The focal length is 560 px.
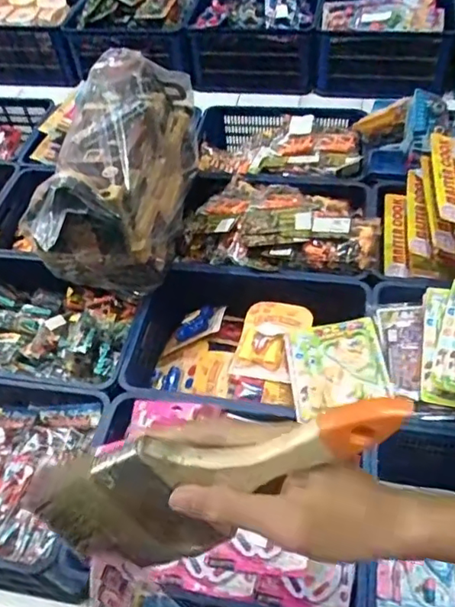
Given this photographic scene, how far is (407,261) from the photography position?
62.81 inches

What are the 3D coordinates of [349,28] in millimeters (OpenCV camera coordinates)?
(563, -1272, 2586)

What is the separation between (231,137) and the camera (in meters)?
2.280

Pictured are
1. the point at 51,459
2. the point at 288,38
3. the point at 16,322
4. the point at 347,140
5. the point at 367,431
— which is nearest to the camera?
the point at 367,431

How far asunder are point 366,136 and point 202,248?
28.77 inches

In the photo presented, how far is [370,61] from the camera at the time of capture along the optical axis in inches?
104.60

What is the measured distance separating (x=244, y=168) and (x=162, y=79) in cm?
49.7

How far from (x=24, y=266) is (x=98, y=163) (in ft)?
1.890

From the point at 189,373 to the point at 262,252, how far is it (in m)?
0.408

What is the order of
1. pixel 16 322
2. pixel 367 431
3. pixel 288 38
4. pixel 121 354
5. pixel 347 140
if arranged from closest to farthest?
1. pixel 367 431
2. pixel 121 354
3. pixel 16 322
4. pixel 347 140
5. pixel 288 38

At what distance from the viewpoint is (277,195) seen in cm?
179.7

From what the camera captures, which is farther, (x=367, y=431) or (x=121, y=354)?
(x=121, y=354)

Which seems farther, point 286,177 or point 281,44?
point 281,44

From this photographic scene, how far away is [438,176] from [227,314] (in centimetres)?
70.5

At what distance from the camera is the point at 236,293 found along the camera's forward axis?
1647 mm

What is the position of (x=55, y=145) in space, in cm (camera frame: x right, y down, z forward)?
(-63.6, -58.3, 206.5)

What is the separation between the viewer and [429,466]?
133.7 centimetres

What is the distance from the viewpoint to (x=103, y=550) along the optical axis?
0.355 metres

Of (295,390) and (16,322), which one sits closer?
(295,390)

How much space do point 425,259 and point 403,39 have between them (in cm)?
144.1

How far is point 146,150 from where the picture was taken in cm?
157.8

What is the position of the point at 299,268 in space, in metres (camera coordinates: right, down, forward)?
(0.208, -0.101, 1.608)

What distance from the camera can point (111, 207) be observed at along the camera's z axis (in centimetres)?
132.9
